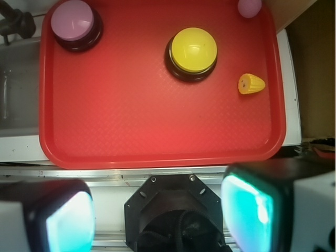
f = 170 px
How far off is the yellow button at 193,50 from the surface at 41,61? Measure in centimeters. About 24.7 cm apart.
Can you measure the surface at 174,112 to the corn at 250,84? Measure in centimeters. Roughly 13.0 cm.
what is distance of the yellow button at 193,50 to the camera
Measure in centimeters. 25.4 cm from the camera.
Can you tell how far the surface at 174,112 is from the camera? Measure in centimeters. 29.0 cm from the camera.
